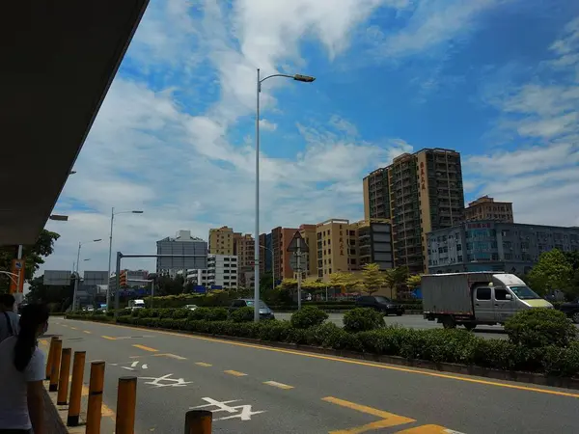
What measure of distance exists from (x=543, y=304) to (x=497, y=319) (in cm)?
179

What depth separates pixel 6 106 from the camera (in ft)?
20.8

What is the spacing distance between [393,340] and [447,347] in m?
1.56

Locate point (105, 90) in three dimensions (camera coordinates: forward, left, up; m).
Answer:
(5.98, 2.33, 1.61)

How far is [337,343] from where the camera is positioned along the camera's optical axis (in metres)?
13.1

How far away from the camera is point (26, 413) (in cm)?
326

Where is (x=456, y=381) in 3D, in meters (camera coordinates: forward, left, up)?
(8.78, -3.11, -3.06)

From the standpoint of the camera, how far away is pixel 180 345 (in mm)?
17125

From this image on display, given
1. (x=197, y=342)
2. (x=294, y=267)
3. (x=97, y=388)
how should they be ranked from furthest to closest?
(x=294, y=267) > (x=197, y=342) > (x=97, y=388)

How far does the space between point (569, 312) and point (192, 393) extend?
82.7ft

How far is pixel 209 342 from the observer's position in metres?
17.9

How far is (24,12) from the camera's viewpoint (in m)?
4.39

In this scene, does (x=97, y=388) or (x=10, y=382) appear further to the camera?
(x=97, y=388)

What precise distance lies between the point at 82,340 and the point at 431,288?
1595 centimetres

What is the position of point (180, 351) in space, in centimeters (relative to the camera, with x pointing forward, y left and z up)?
(1520, 350, -433)

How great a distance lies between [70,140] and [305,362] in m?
7.57

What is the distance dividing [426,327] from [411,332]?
11.9 metres

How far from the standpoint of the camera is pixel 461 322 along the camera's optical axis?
66.7 feet

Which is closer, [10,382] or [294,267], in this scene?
[10,382]

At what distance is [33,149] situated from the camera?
806 centimetres

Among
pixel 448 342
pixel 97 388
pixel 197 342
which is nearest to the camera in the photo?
pixel 97 388

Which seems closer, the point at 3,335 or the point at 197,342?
the point at 3,335

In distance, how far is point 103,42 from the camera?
197 inches
